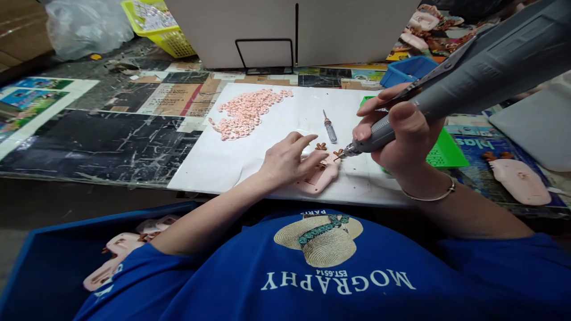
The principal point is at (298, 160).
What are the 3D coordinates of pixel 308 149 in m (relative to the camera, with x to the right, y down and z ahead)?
(0.022, -0.031, 0.310)

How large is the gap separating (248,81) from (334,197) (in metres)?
0.485

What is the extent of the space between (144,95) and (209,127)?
262mm

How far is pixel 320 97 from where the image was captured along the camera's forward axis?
0.387 meters

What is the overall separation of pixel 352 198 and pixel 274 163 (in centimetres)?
17.2

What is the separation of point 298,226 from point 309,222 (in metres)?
0.018

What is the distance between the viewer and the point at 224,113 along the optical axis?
357 millimetres

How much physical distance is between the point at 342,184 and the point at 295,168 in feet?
0.394

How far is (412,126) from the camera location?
0.110 metres

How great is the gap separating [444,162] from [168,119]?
64.9 centimetres

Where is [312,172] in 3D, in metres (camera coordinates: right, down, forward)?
(0.027, 0.031, 0.272)

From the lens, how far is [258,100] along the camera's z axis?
0.371 metres

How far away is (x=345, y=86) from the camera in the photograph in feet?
1.357

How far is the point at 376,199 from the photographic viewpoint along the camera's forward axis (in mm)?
266

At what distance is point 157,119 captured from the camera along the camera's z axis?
1.161 feet

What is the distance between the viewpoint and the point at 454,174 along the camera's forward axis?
0.294 m

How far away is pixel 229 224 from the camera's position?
0.744 ft

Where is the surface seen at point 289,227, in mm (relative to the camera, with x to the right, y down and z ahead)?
(-13, 127, 200)
